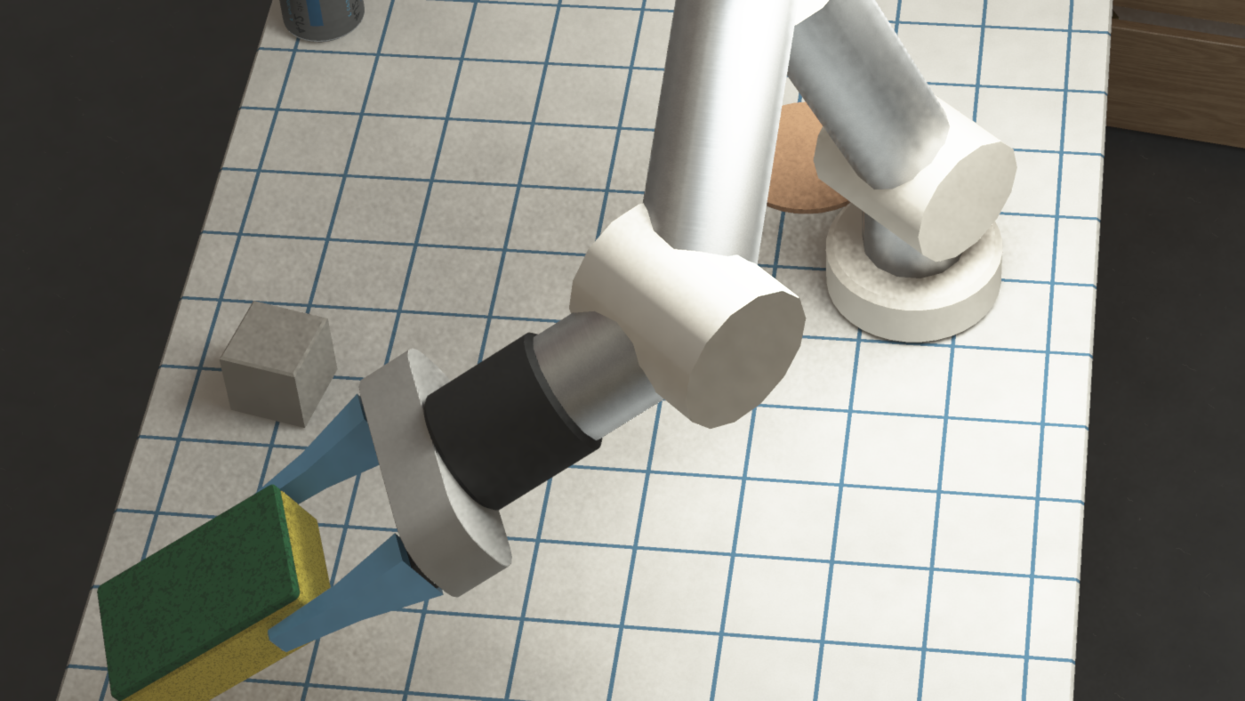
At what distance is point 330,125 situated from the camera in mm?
2023

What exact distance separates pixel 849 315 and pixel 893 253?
51mm

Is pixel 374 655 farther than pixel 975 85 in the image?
No

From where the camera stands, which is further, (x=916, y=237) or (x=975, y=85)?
(x=975, y=85)

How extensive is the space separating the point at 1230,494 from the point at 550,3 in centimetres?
91.3

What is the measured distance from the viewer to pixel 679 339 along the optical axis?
59.81 inches

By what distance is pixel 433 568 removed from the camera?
1.549m

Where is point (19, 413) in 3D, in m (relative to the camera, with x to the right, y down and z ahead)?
(-0.535, 0.056, 2.863)

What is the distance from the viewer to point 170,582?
162.7 centimetres

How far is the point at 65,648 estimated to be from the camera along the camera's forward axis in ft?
8.811

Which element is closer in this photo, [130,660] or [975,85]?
[130,660]

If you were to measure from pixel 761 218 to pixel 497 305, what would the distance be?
0.377 metres

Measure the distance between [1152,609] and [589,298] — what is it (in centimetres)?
120.4

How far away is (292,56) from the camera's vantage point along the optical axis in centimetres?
206.7

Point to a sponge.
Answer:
(211, 601)

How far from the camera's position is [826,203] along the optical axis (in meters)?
1.946

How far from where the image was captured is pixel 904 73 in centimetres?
172.3

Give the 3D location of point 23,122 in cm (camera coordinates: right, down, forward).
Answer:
(-57.7, -22.0, 311.3)
